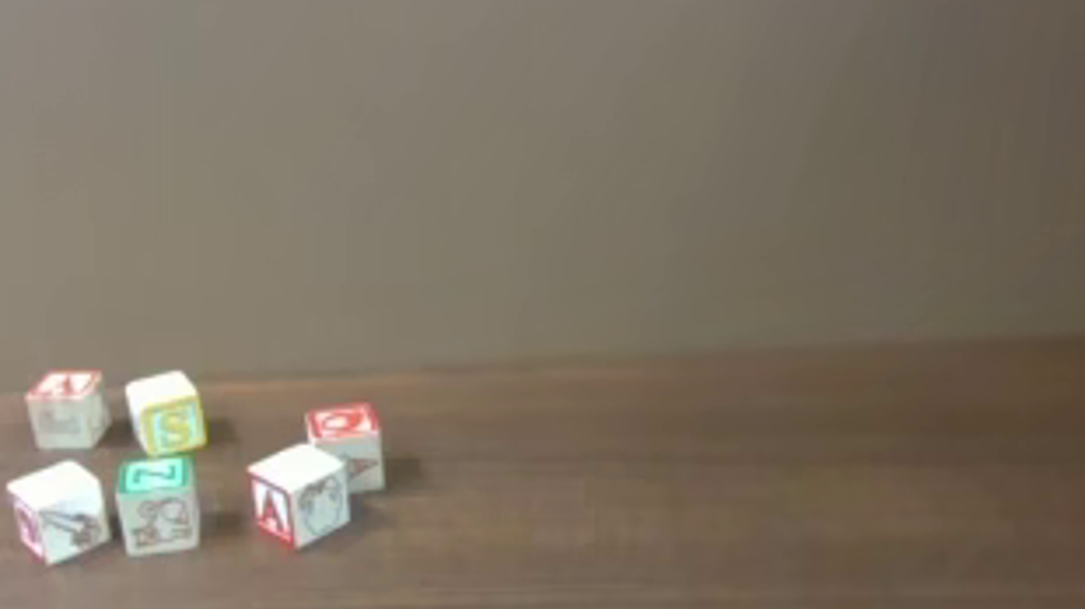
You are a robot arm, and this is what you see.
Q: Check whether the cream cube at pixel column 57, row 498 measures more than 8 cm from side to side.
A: nope
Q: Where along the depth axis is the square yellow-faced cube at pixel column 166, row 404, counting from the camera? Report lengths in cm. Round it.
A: 54
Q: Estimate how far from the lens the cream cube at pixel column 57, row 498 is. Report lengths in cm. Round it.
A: 47
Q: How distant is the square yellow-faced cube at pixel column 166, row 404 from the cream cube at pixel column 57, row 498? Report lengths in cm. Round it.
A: 9
